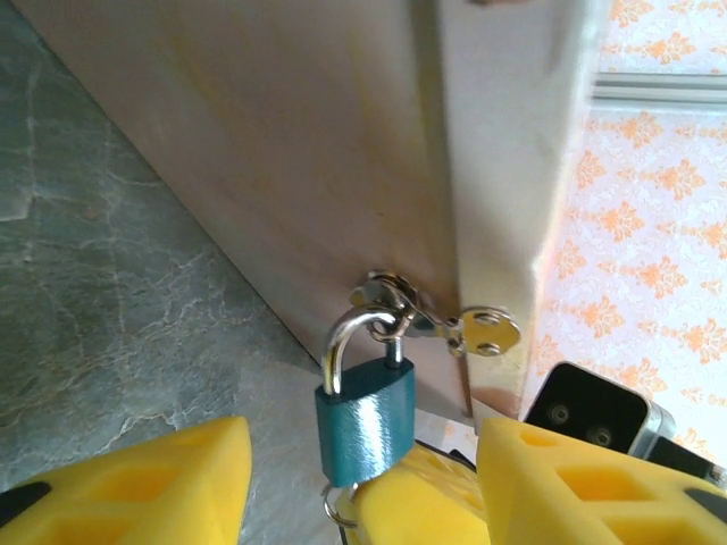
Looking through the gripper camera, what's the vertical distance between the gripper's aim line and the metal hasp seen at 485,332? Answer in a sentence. In the wrist view, the vertical jog that puts the tool tip in line with the metal hasp seen at 485,332 is 2.0 cm up.
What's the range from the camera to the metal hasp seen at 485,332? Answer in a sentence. From the lens, the metal hasp seen at 485,332 is about 9.4 cm away.
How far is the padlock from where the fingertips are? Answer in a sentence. The padlock lies roughly 0.8 cm from the fingertips.
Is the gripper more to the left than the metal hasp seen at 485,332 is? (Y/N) Y
